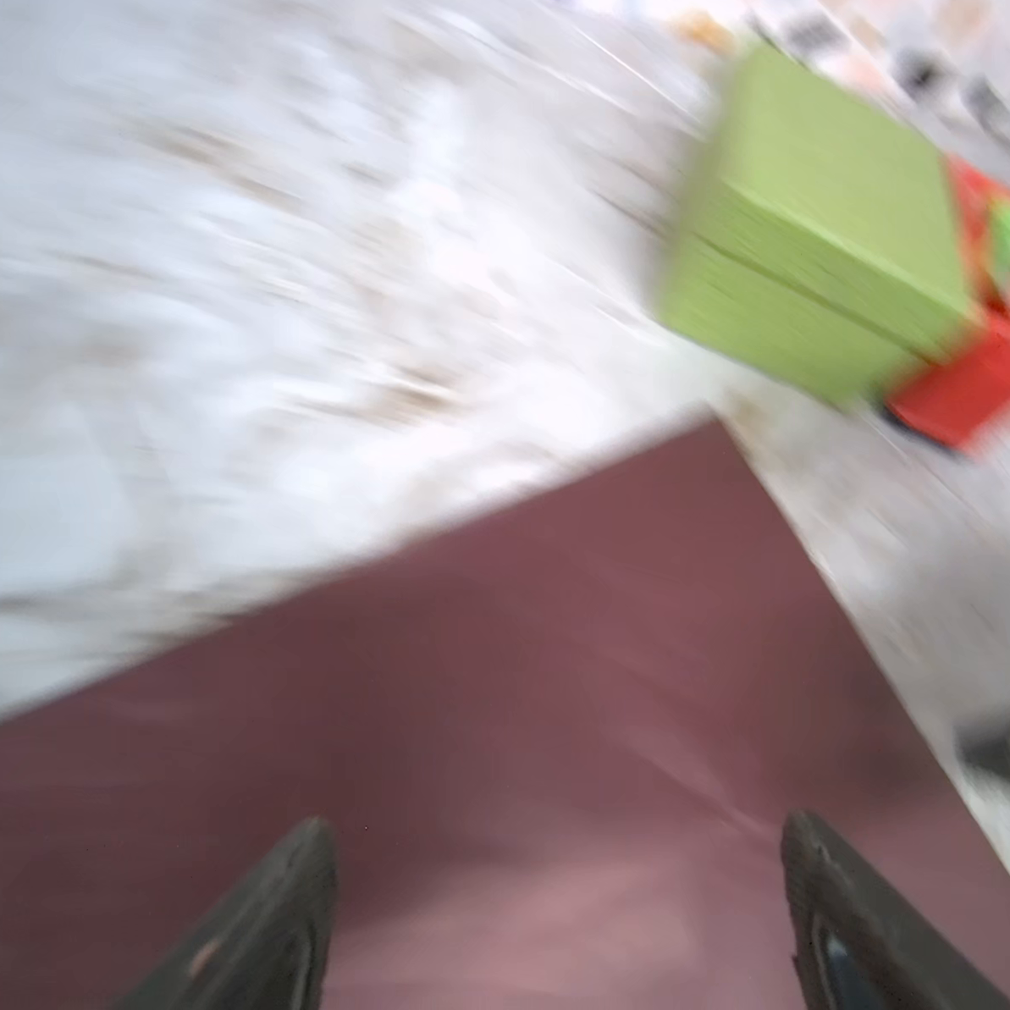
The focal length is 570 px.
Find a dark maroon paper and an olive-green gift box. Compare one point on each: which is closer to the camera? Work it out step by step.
Dark maroon paper: at (462, 698), depth: about 19.4 cm
Olive-green gift box: at (814, 232), depth: about 24.4 cm
Comparison: 19.4 < 24.4
Answer: dark maroon paper
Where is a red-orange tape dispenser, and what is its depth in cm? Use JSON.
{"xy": [980, 382], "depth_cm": 29.5}
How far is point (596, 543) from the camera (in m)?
0.24
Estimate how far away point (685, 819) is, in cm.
20.3
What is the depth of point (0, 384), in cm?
18.4
